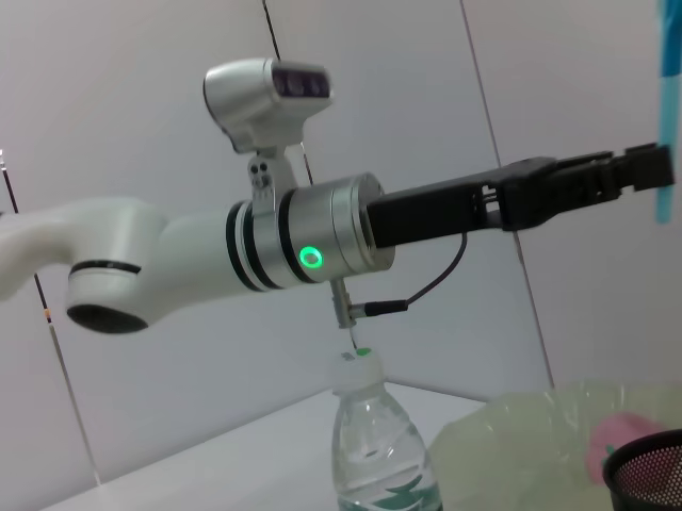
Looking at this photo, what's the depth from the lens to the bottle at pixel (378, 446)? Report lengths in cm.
37.0 centimeters

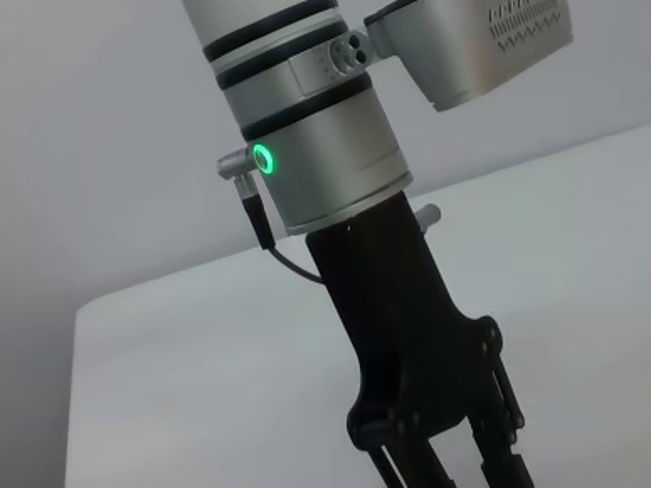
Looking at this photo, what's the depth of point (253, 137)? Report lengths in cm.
39.9 centimeters

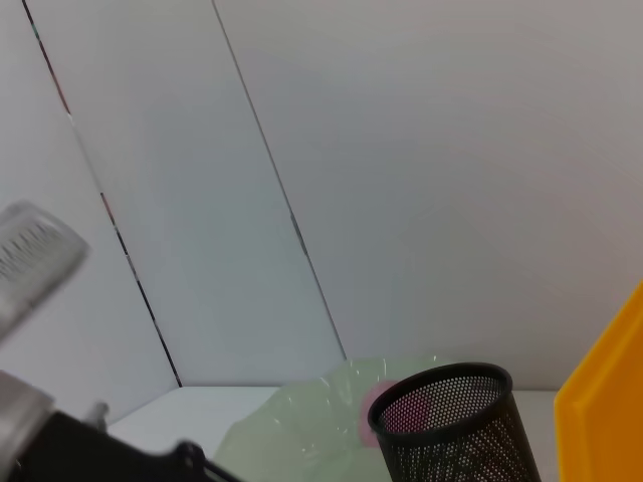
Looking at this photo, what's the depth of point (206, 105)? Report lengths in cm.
71.4 centimeters

